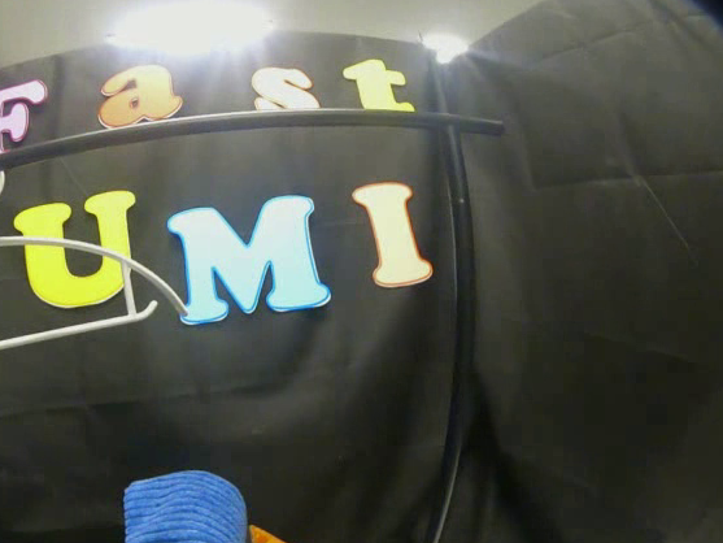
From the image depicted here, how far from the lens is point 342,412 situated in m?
0.943

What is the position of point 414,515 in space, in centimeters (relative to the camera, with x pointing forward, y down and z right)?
(108.5, 82.1, 22.2)

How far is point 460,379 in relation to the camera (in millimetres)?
398

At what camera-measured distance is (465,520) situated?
104.9cm

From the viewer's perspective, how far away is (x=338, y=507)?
935mm

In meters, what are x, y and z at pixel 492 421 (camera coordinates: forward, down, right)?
(1.034, 0.431, 0.382)

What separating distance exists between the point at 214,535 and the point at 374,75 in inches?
52.92

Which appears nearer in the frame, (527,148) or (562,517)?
(562,517)

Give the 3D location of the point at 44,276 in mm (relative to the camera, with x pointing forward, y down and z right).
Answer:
(730, -17, -690)

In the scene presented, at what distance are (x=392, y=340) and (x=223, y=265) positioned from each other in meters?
0.456

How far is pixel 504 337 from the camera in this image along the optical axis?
104.2 cm

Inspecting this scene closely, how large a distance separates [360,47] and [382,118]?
1.114 meters

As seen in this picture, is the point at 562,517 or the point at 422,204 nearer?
the point at 562,517

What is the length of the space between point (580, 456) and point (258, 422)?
2.531 ft

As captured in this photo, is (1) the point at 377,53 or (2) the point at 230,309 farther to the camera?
(1) the point at 377,53

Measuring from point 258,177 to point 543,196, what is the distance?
0.698m

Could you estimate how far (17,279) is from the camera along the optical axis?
697mm

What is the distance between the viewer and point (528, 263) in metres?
0.996

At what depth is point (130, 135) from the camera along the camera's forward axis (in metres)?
0.263

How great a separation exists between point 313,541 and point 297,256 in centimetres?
85.1

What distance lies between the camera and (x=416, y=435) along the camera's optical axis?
1.065 metres
